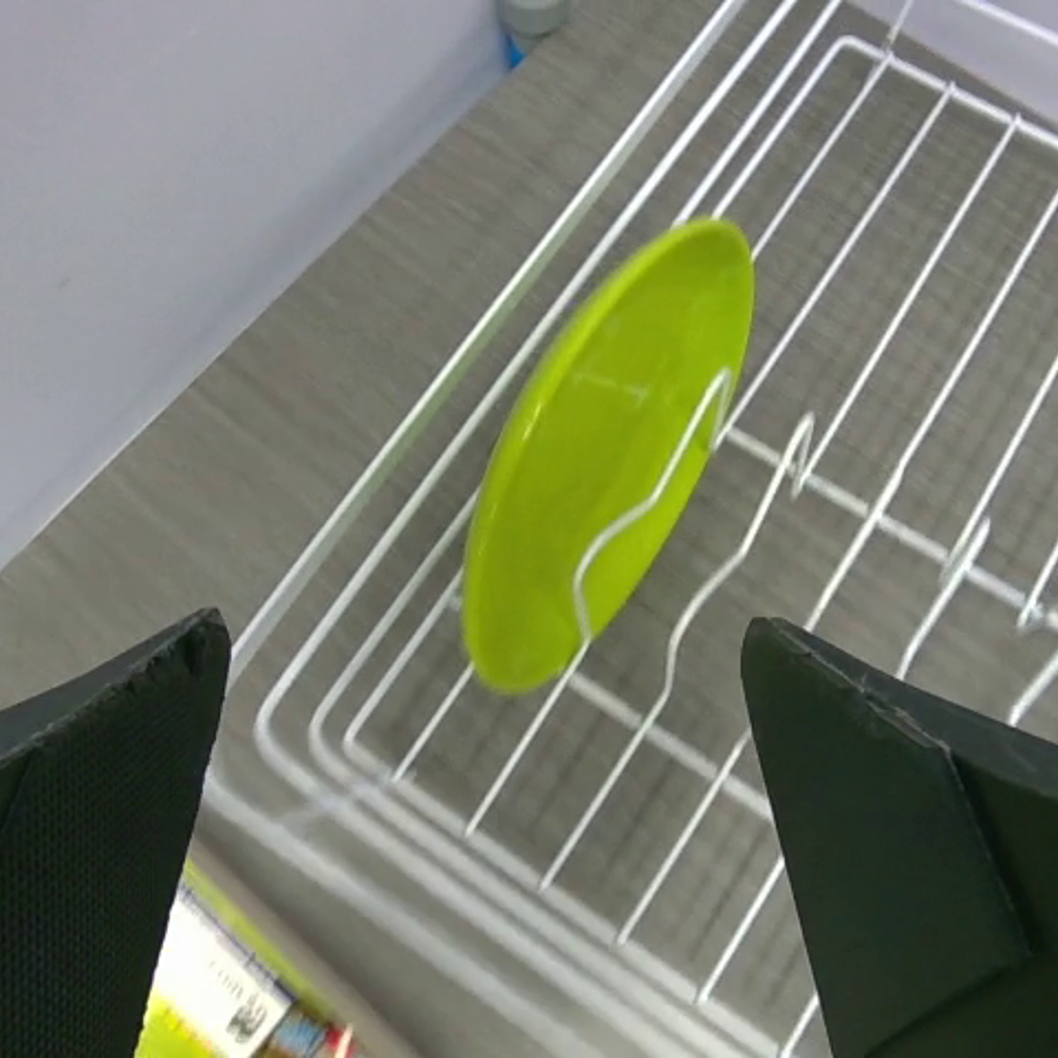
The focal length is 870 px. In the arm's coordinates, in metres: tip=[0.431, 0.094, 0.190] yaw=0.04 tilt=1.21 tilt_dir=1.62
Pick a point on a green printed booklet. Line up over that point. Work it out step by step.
Green printed booklet: pixel (239, 1003)
Spot straight below the gripper: (505, 737)
Offset right in the image ≈ -0.081 m
Offset up in the image ≈ -0.083 m
Image right, in the arm's axes = (cos(yaw), sin(yaw)) = (cos(0.04), sin(0.04)) = (0.999, 0.040)
Image up, in the arm's axes = (-sin(yaw), cos(yaw)) = (-0.040, 0.999)
Move = offset right × image right + offset up × image up = -0.081 × (0.999, 0.040) + (-0.083) × (-0.040, 0.999) = (-0.078, -0.086) m
New position = tip + move = (0.431, 0.094) + (-0.078, -0.086) = (0.353, 0.008) m
Distance to move = √((-0.078)² + (-0.086)²) = 0.116 m
Already lined up (within 0.02 m)? 0.116 ≥ 0.02, so no
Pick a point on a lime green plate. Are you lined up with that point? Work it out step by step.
Lime green plate: pixel (609, 450)
Spot straight below the gripper: (505, 737)
Offset right in the image ≈ 0.032 m
Offset up in the image ≈ 0.075 m
Image right, in the arm's axes = (cos(yaw), sin(yaw)) = (cos(0.04), sin(0.04)) = (0.999, 0.040)
Image up, in the arm's axes = (-sin(yaw), cos(yaw)) = (-0.040, 0.999)
Move = offset right × image right + offset up × image up = 0.032 × (0.999, 0.040) + 0.075 × (-0.040, 0.999) = (0.029, 0.076) m
New position = tip + move = (0.431, 0.094) + (0.029, 0.076) = (0.460, 0.170) m
Distance to move = √(0.029² + 0.076²) = 0.081 m
Lined up (within 0.02 m)? 0.081 ≥ 0.02, so no
